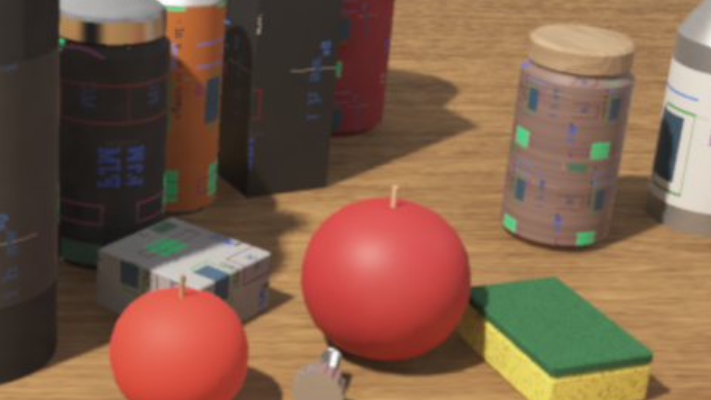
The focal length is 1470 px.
How much further away from here is the jar at (568, 136) than the sponge at (555, 346)?
[A] 0.26 metres
[B] 0.14 metres
B
camera to the spot at (389, 260) distance pls
[A] 0.41 metres
[B] 0.69 metres
[C] 0.15 metres
[D] 0.25 metres
B
Now find how far the sponge at (555, 346) is from the jar at (568, 136).
[A] 0.18 metres
[B] 0.29 metres
[C] 0.47 metres
[D] 0.11 metres
A
Along the viewing direction, how far away is the spot at (707, 147)?
[A] 0.90 metres
[B] 1.48 metres
[C] 0.33 metres
[D] 0.54 metres
A
Report the depth value at the spot at (38, 102).
[A] 1.36 metres
[B] 0.63 metres
[C] 0.93 metres
B
Work out how far the spot at (207, 396) is from the camera's viewpoint.
[A] 0.63 metres
[B] 0.15 metres
[C] 0.31 metres
[D] 0.07 metres
A
Measure the straight-line distance from the spot at (707, 147) to the spot at (260, 60).
[A] 0.19 metres
[B] 0.39 metres
[C] 0.27 metres
[D] 0.56 metres
C
So how far away from us is the spot at (593, 30) in this picture?
[A] 0.87 metres
[B] 1.56 metres
[C] 0.49 metres
A
